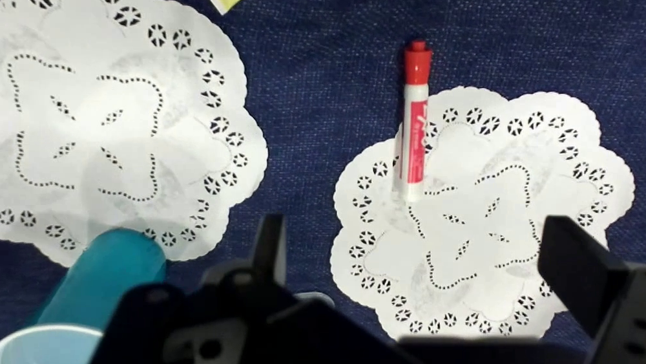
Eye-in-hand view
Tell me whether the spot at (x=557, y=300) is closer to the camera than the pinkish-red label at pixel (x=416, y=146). nope
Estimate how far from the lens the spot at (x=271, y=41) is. 30.3cm
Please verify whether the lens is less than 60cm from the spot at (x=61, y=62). yep
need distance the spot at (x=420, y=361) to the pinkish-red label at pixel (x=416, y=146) 25.3cm
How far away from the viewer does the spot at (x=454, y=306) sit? 42.7cm
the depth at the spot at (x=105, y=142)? 33.0cm
